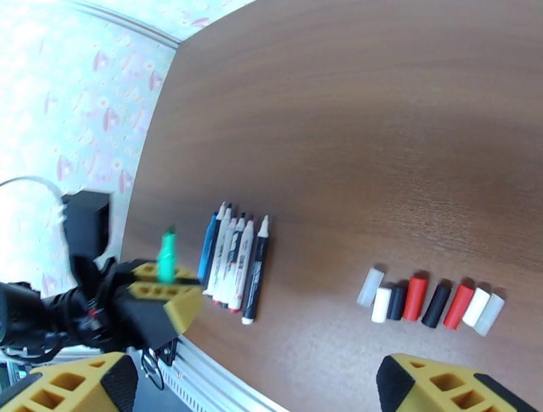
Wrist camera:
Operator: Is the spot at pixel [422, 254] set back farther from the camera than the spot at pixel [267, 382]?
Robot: No
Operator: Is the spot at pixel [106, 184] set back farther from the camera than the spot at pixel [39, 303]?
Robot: Yes
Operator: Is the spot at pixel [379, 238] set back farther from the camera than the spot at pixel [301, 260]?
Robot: No
